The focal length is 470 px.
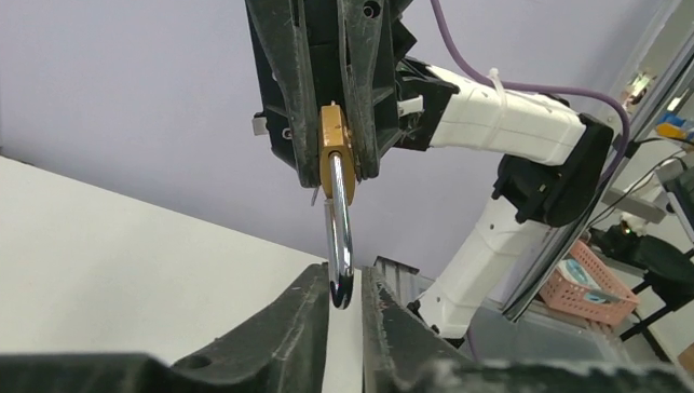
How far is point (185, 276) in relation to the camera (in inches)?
28.99

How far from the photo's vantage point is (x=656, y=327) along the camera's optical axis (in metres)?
2.606

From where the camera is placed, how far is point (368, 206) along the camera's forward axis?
89.7 centimetres

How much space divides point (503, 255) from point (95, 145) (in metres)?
0.735

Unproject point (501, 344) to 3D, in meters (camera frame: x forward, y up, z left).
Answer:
(0.862, -0.281, -0.292)

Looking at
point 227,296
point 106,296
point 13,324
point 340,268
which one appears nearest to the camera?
point 340,268

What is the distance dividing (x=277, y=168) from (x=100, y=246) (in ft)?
1.038

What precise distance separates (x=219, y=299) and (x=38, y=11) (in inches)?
21.29

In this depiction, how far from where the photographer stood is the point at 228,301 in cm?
72.5

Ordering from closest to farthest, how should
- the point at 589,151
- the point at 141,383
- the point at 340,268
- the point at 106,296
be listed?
the point at 141,383
the point at 340,268
the point at 589,151
the point at 106,296

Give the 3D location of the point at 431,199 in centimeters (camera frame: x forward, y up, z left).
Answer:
(88.1, -0.6, -15.9)

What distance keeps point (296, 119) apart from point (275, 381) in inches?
5.37

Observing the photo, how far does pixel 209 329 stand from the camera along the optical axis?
667mm

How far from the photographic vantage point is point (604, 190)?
79.1 cm

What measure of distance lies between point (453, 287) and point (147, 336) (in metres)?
0.410

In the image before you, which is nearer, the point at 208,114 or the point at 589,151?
the point at 589,151

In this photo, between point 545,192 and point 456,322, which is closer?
point 545,192

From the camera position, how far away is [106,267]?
69.9 centimetres

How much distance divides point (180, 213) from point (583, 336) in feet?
2.881

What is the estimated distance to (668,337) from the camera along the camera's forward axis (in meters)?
2.516

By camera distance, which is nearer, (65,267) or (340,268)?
(340,268)

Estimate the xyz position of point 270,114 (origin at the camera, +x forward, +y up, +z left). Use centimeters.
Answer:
(24.4, 4.2, 3.9)

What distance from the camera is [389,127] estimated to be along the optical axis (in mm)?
241
